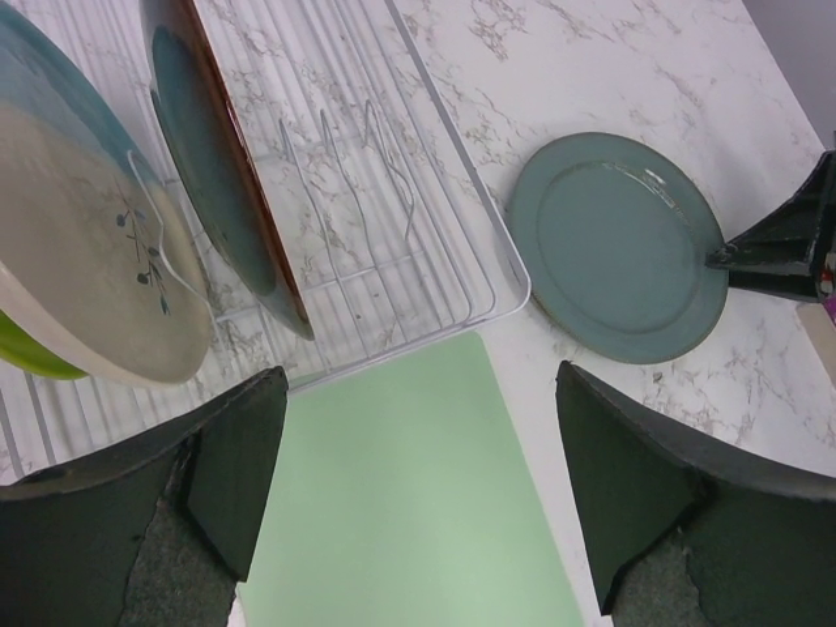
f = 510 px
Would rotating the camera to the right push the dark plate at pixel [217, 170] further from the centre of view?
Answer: yes
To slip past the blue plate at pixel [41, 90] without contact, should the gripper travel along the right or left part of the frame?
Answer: right
